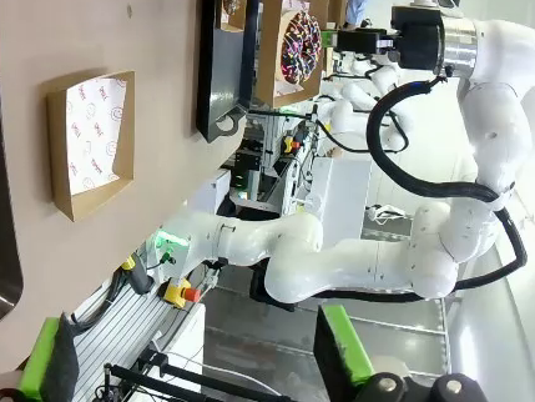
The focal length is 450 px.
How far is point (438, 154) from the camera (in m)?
4.224
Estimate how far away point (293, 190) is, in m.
2.812
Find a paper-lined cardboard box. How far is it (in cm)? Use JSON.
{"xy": [278, 3], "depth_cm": 53.0}
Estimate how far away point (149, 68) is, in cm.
63.6
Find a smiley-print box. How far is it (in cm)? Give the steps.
Pixel: (75, 205)
Opposite edges: (91, 75), (91, 212)
Apparent size = 212 - 75 = 137 px
Real size ~ 15.8 cm
Distance from the camera = focal length * real size / apparent size = 450 * 15.8 / 137 = 51.9 cm
